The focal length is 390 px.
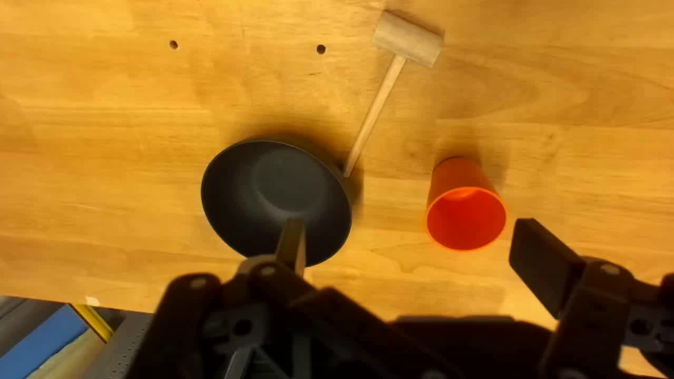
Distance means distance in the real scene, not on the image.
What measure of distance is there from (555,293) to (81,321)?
1.587 m

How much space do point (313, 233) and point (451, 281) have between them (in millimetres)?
201

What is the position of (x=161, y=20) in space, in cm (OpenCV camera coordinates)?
(-18.4, -17.8, 40.1)

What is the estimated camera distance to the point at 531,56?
36.3 centimetres

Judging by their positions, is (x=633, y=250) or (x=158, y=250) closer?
(x=633, y=250)

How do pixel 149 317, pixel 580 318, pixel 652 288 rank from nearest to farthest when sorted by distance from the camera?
pixel 580 318
pixel 652 288
pixel 149 317

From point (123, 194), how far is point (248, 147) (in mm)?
237

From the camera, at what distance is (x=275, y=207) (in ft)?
1.650

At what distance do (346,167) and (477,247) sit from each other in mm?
166

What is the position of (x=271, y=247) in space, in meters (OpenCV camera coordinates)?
(-0.086, 0.071, 0.493)

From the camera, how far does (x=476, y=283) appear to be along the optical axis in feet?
1.706

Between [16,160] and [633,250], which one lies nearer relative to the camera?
[633,250]

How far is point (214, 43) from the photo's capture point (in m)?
0.405

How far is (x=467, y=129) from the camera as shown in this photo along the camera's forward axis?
1.345 feet

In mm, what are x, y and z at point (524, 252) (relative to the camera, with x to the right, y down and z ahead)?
(72, 24, 151)

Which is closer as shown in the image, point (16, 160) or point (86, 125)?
point (86, 125)

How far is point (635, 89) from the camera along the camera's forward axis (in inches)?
14.34

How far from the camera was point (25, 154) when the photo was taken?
1.732 feet

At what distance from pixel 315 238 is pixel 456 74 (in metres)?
0.248

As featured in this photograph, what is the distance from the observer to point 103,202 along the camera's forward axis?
21.75 inches

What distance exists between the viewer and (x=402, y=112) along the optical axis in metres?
0.411

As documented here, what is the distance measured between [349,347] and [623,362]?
659 mm

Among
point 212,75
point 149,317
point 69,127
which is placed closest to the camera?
point 212,75
